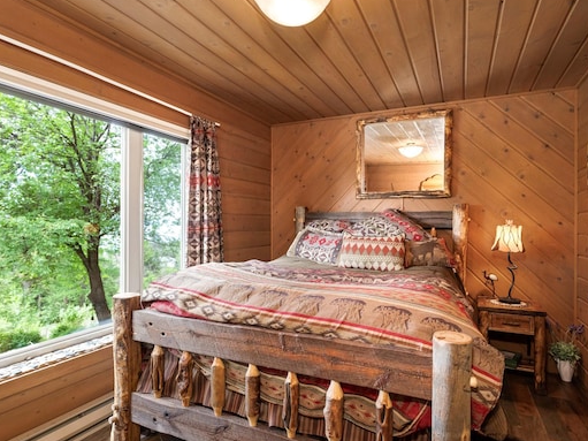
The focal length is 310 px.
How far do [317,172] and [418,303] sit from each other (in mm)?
2567

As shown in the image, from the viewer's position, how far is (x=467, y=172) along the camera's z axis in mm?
2919

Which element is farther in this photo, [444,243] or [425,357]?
[444,243]

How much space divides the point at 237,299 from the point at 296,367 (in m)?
0.40

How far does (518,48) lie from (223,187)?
101 inches

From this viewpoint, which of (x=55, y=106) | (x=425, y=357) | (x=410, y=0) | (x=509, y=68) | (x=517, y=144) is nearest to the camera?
(x=425, y=357)

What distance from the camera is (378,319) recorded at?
3.72 feet

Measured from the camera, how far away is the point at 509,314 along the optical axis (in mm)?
2302

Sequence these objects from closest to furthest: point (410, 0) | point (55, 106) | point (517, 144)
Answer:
point (410, 0) → point (55, 106) → point (517, 144)

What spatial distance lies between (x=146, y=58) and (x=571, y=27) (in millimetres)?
2740

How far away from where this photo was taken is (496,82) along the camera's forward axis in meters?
2.55

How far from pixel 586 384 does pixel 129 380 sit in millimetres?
2930

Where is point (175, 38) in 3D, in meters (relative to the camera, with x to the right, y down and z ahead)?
(-0.75, -1.16, 2.07)

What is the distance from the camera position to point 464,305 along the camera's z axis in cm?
152

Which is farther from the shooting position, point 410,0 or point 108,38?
point 108,38

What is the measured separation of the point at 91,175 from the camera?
220 centimetres

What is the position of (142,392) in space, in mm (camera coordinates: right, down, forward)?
(-742, 846, 1546)

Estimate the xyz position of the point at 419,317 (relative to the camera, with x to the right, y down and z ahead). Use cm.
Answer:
(46, 35, 110)

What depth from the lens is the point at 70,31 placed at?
192cm

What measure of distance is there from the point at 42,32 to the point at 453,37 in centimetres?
240

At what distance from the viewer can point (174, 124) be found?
2.61 metres

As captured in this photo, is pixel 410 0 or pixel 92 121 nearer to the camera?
pixel 410 0

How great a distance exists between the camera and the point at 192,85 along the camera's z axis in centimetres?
274
